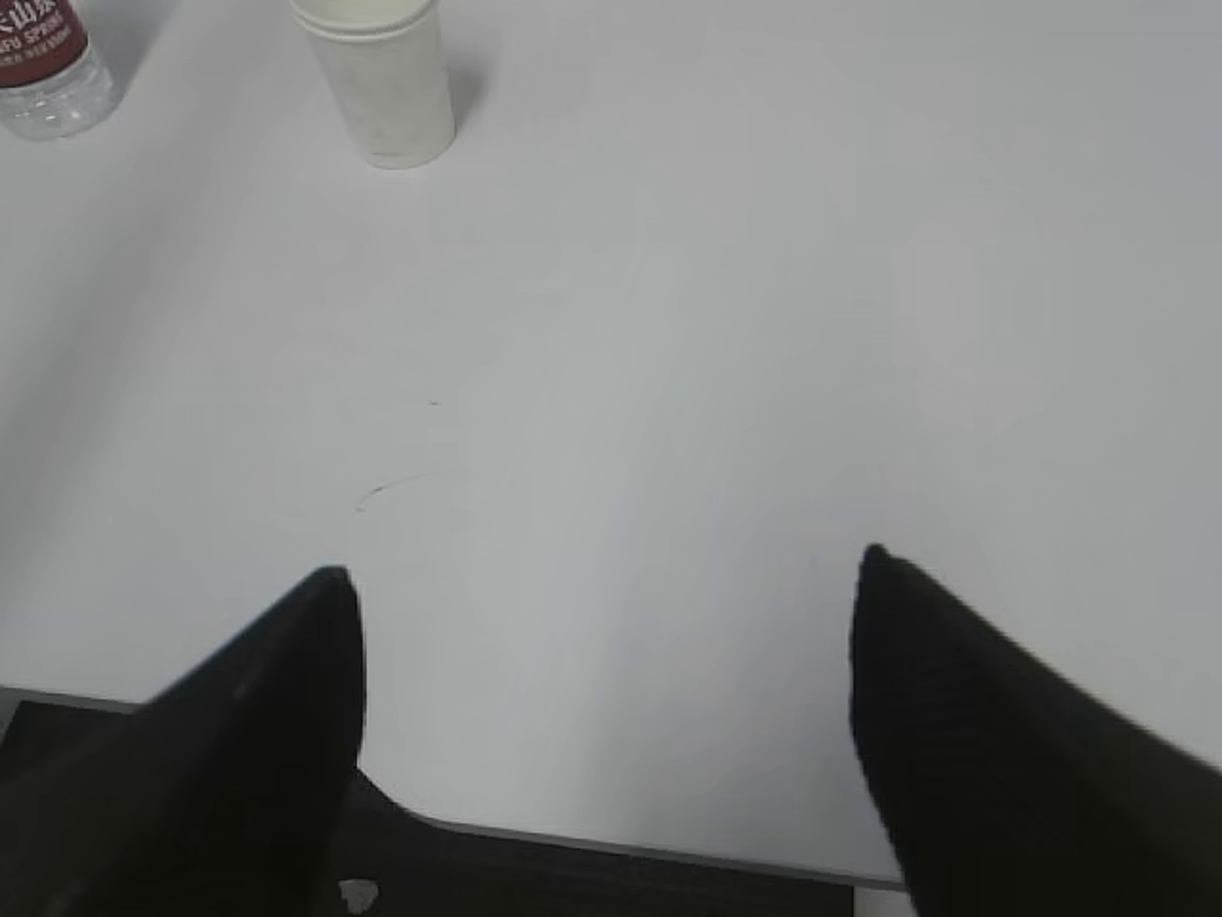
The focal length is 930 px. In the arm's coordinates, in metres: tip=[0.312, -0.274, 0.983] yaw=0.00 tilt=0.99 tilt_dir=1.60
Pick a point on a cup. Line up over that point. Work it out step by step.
Cup: at (384, 79)
Going straight down, the gripper lands at: (627, 865)
Error right in the picture ≈ -0.105 m
Error up in the picture ≈ 0.329 m
Picture right, in the arm's axes = (cos(yaw), sin(yaw)) = (cos(0.00), sin(0.00)) = (1.000, 0.000)
Picture up, in the arm's axes = (-sin(yaw), cos(yaw)) = (0.000, 1.000)
Move = error right × picture right + error up × picture up = -0.105 × (1.000, 0.000) + 0.329 × (0.000, 1.000) = (-0.105, 0.329) m
New position = tip + move = (0.312, -0.274) + (-0.105, 0.329) = (0.207, 0.055) m
Length of the move = √((-0.105)² + 0.329²) = 0.345 m
Lined up to begin with (within 0.02 m)? 0.345 ≥ 0.02, so no
